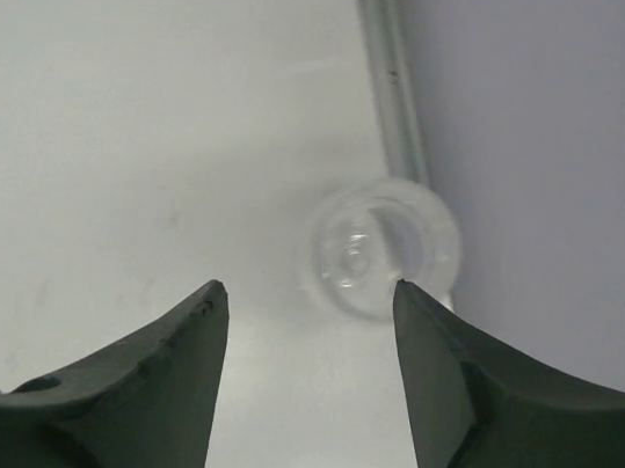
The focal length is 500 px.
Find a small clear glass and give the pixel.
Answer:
(385,248)

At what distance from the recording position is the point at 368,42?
1.292ft

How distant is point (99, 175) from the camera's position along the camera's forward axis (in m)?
0.371

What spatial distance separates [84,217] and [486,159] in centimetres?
28.5

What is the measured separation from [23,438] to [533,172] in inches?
10.34

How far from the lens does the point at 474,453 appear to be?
76 millimetres

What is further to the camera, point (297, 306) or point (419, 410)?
point (297, 306)

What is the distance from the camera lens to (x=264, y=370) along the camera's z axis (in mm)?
365

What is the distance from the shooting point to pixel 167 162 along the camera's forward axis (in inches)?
14.77

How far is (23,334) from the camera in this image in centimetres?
35.8

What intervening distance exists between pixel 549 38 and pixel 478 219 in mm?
136

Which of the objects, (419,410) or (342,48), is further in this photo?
(342,48)

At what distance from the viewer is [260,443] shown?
360 mm

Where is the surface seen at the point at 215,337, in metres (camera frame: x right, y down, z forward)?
(-0.025, 0.027, 0.130)

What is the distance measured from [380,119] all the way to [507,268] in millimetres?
152

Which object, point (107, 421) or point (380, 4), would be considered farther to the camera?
point (380, 4)

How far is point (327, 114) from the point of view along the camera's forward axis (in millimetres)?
386

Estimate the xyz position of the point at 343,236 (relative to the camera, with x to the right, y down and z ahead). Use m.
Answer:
(0.024, 0.002, 0.378)
